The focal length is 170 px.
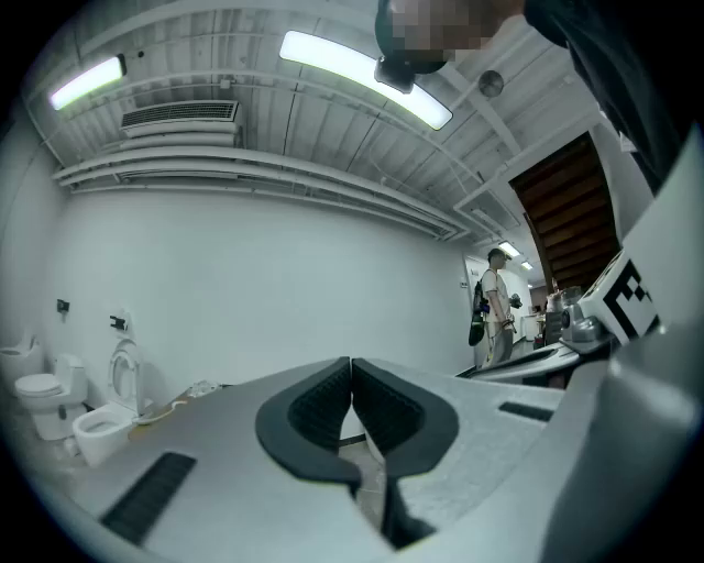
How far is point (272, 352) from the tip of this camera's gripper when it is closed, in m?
1.442

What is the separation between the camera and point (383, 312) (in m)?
1.805

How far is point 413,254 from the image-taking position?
7.319 feet

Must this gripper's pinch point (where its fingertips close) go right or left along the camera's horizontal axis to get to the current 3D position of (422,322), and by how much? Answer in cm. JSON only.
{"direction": "right", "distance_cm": 93.4}

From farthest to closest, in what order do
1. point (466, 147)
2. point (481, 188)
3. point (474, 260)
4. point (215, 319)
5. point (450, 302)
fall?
1. point (474, 260)
2. point (450, 302)
3. point (481, 188)
4. point (466, 147)
5. point (215, 319)

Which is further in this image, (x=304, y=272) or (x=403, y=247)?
(x=403, y=247)

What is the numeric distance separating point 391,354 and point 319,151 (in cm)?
237.4

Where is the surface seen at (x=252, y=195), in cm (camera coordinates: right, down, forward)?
(-103.0, -89.9, 148.0)

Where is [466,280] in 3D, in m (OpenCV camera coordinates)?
(2.186, 0.006, 2.750)

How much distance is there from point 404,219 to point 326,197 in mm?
1176

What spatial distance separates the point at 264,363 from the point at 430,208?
2671 millimetres

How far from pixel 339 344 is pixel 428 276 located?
159.1 cm

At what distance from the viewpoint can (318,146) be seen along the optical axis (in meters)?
1.466

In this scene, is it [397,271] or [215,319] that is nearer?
[215,319]

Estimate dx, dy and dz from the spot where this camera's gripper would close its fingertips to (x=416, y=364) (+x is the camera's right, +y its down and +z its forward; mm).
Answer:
(800, 983, 1729)

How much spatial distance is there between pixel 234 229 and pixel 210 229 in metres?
0.237

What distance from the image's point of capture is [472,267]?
2.881 metres

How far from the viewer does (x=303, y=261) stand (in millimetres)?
1562

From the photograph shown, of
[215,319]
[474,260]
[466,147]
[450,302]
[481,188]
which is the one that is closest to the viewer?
[215,319]

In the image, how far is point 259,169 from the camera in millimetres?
1400

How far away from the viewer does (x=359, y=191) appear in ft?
6.088

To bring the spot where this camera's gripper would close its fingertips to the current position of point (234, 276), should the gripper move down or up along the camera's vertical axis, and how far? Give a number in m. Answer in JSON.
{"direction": "up", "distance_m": 0.089}

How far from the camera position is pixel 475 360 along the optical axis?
238.8cm

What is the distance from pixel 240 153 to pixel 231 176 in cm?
32.8

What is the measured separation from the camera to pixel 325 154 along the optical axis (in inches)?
61.48

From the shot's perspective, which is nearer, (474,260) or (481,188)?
(481,188)

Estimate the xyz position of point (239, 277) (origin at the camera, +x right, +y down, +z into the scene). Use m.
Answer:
(-0.967, -0.026, 1.284)
